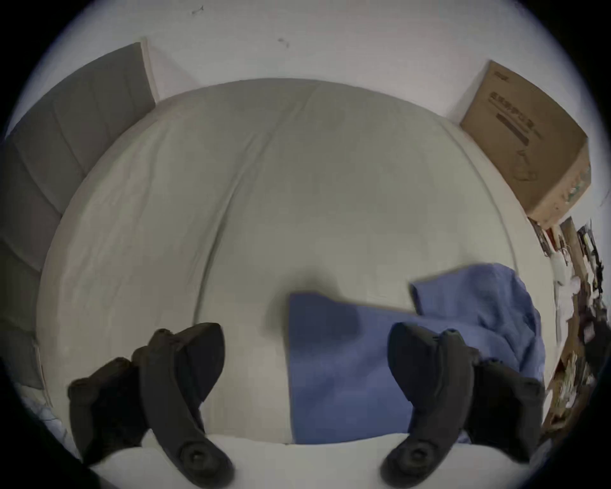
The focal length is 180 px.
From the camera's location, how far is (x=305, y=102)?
1.147 ft

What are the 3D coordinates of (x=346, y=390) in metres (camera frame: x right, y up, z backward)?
(0.032, -0.113, -0.110)

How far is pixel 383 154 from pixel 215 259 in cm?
28.8

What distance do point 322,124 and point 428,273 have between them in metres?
0.30

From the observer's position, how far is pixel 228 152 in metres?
0.23

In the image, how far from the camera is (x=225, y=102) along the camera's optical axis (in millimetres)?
345

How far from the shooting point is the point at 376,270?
0.527 feet

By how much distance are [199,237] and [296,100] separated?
408 mm

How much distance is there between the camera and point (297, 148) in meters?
0.24

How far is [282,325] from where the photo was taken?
132mm

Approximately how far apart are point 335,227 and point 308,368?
13.0cm

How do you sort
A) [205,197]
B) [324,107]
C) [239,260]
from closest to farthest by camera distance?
[239,260]
[205,197]
[324,107]

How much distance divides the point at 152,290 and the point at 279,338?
0.13 m

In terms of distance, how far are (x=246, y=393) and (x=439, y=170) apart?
1.414 ft

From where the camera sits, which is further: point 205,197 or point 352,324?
point 205,197

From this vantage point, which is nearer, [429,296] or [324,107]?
[429,296]

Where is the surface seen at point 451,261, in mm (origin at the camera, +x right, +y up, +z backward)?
(177, -19, -174)

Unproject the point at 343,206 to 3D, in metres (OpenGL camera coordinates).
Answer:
(0.042, 0.043, -0.193)

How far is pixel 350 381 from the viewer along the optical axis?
0.11 meters

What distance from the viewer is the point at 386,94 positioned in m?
0.53

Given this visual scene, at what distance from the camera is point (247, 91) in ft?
1.30

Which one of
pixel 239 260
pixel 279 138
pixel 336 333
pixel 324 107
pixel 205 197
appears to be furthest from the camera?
pixel 324 107

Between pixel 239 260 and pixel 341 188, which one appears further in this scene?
pixel 341 188
